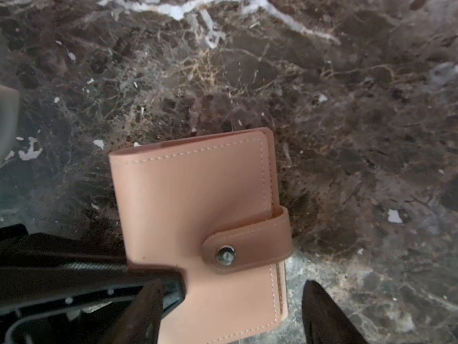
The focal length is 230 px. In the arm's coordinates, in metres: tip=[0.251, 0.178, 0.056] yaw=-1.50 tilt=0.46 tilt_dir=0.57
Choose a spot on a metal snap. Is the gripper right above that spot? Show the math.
Metal snap: pixel (227, 252)
Where the gripper would land: (234, 277)
Offset right in the picture: about -0.002 m
Offset up in the picture: about 0.011 m
Picture right, in the arm's axes = (cos(yaw), sin(yaw)) = (cos(-1.50), sin(-1.50)) = (0.071, -0.997)
Picture up, in the arm's axes = (-sin(yaw), cos(yaw)) = (0.997, 0.071)
Move = offset right * picture right + offset up * picture up = -0.002 * (0.071, -0.997) + 0.011 * (0.997, 0.071) = (0.011, 0.003) m
New position = tip + move = (0.251, 0.178) + (0.011, 0.003) = (0.262, 0.181) m
Length of the move = sqrt(0.011^2 + 0.003^2) = 0.011 m
Lined up (within 0.02 m)? 0.011 < 0.02, so yes
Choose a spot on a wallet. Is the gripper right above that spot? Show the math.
Wallet: pixel (206, 223)
Where the gripper would land: (234, 277)
Offset right in the picture: about -0.012 m
Offset up in the picture: about 0.023 m
Picture right, in the arm's axes = (cos(yaw), sin(yaw)) = (cos(-1.50), sin(-1.50)) = (0.071, -0.997)
Picture up, in the arm's axes = (-sin(yaw), cos(yaw)) = (0.997, 0.071)
Move = offset right * picture right + offset up * picture up = -0.012 * (0.071, -0.997) + 0.023 * (0.997, 0.071) = (0.022, 0.014) m
New position = tip + move = (0.251, 0.178) + (0.022, 0.014) = (0.273, 0.192) m
Length of the move = sqrt(0.022^2 + 0.014^2) = 0.026 m
Lined up (within 0.02 m)? 0.026 >= 0.02, so no
